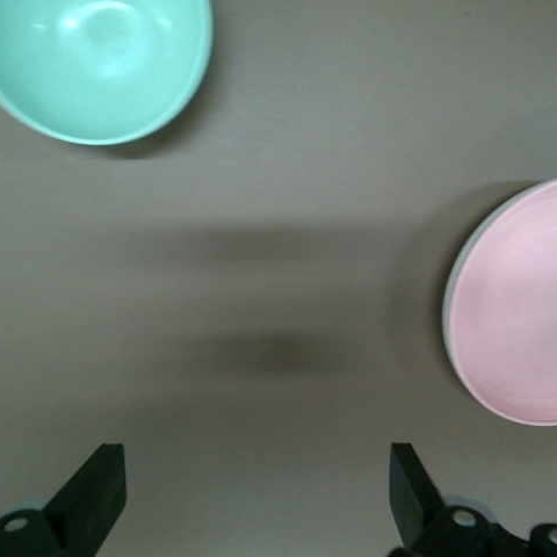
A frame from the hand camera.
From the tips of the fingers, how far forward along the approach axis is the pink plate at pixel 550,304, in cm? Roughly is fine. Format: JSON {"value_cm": 20}
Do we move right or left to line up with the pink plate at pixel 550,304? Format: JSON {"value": "right"}
